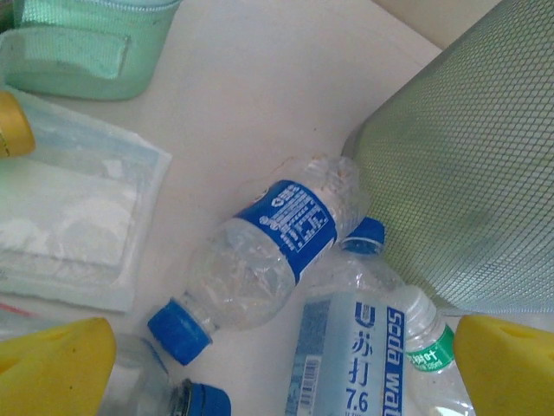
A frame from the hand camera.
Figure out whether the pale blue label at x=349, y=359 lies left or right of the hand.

Right.

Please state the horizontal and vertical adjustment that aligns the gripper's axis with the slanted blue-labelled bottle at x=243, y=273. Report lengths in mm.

Left: 19 millimetres / down: 33 millimetres.

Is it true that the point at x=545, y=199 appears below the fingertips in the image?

No.

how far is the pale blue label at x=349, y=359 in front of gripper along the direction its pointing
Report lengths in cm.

6.1 centimetres.

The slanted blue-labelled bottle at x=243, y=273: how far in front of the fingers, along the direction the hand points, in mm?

72 millimetres.

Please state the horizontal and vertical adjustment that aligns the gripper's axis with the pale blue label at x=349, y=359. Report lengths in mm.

Right: 37 millimetres / down: 82 millimetres.

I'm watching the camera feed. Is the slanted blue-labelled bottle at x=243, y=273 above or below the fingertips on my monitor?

Above.

